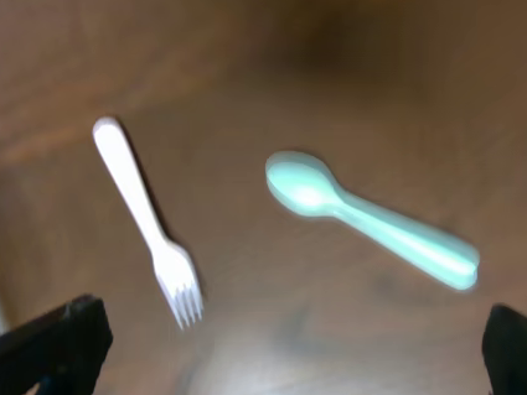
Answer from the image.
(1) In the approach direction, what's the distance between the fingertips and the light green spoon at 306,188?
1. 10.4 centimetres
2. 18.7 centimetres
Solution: 2. 18.7 centimetres
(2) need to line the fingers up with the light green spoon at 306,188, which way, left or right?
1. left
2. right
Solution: 2. right
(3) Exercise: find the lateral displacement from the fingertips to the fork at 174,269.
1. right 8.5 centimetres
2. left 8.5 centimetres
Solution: 2. left 8.5 centimetres
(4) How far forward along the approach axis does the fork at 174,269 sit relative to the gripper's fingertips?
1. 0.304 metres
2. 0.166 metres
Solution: 2. 0.166 metres
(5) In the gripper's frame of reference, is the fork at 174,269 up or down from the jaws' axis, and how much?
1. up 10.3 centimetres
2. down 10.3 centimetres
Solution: 2. down 10.3 centimetres
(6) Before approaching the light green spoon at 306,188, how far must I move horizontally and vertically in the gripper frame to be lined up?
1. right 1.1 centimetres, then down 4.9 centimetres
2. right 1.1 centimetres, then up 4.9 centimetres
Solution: 1. right 1.1 centimetres, then down 4.9 centimetres
